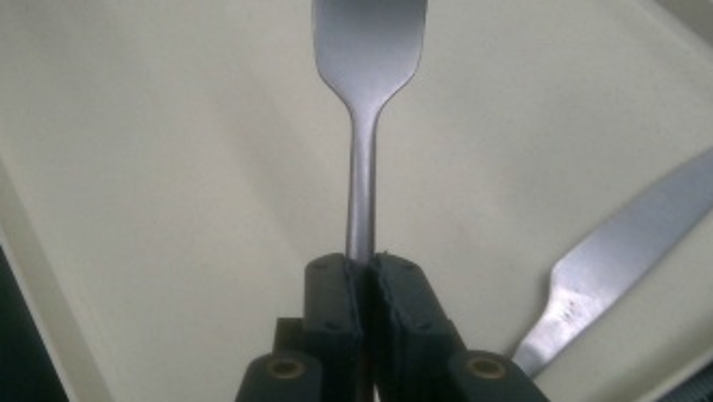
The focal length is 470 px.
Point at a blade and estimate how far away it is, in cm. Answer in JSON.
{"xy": [606, 264], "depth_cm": 15.6}
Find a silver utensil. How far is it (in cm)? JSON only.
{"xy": [366, 29], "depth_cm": 9.4}
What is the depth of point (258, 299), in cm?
17.8
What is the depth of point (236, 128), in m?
0.196
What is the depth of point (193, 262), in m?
0.186
